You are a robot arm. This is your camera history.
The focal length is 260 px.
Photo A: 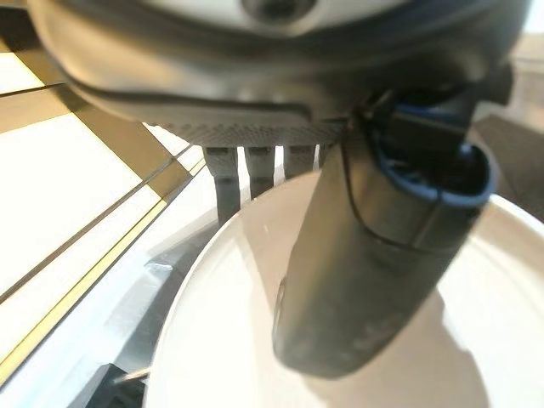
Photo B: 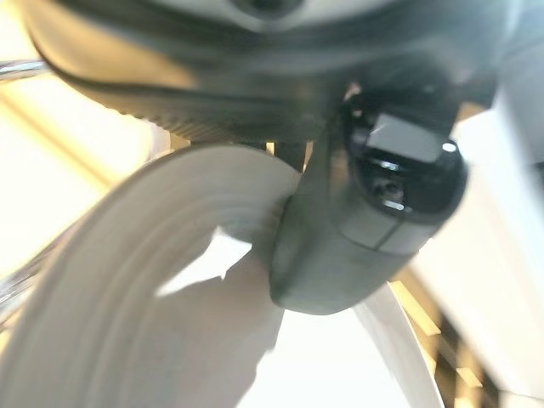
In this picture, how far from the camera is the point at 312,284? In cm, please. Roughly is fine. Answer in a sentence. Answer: The point at 312,284 lies at roughly 8 cm from the camera.
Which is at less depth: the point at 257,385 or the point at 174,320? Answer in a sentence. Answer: In this photo, of the point at 257,385 and the point at 174,320, the one closer to the camera is the point at 174,320.
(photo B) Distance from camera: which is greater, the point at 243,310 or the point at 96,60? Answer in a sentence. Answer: Checking the point at 243,310 against the point at 96,60, the farther from the camera turns out to be the point at 243,310.
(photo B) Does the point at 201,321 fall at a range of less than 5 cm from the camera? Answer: no
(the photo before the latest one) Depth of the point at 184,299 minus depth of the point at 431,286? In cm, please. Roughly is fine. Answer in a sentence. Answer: The depth of the point at 184,299 exceeds that of the point at 431,286 by 6 cm.
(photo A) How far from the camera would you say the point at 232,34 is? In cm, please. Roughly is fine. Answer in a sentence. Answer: The distance from the camera to the point at 232,34 is 4 cm.
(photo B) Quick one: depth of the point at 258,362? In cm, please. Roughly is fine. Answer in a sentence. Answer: The camera is separated from the point at 258,362 by 10 cm.
